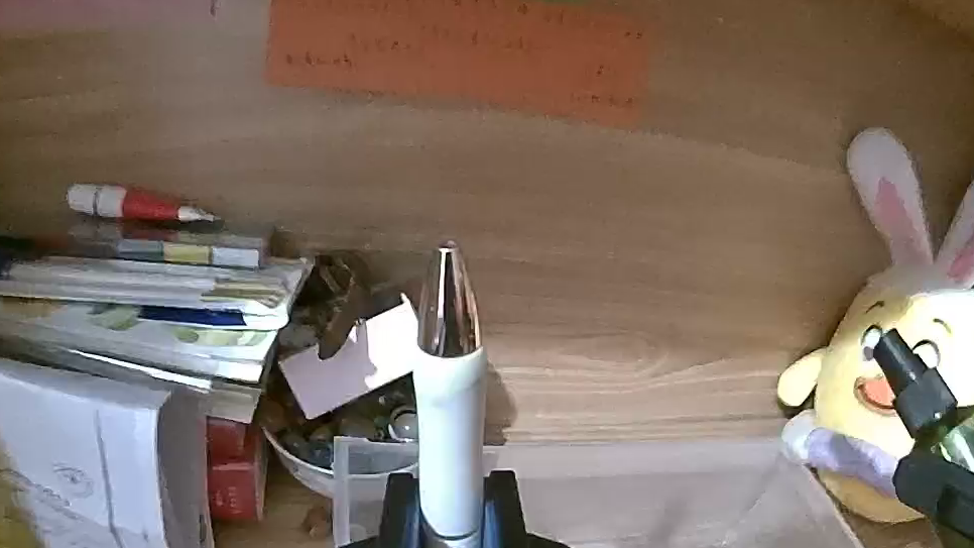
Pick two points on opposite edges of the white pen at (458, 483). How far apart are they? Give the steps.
Actual span ~ 1.1 cm
Endpoints: (419, 483), (482, 483)
Span in the image = 482 - 419 = 63 px
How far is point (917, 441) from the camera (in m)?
0.162
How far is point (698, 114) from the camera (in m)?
0.335
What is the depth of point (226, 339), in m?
0.233
